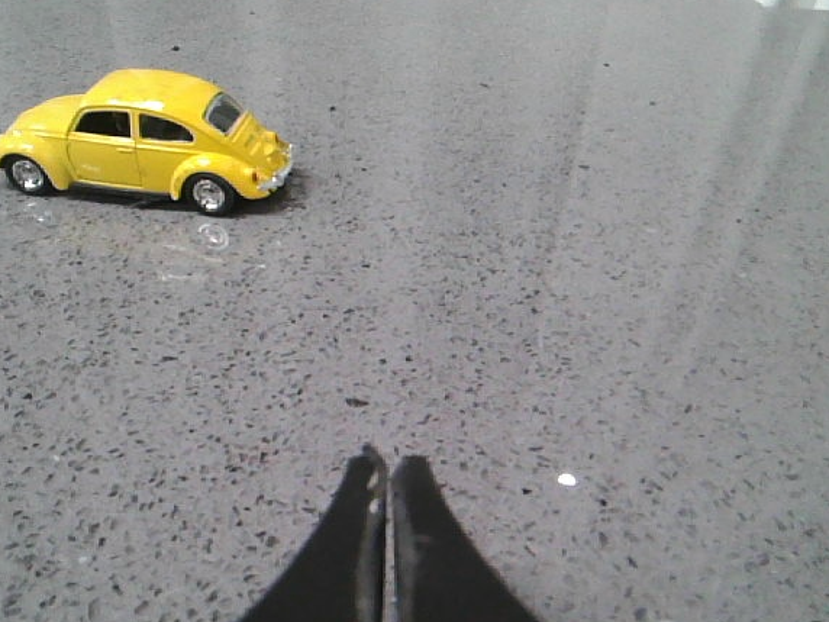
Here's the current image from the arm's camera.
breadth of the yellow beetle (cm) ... 4.6
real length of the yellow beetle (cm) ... 10.1
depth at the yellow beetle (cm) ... 25.2
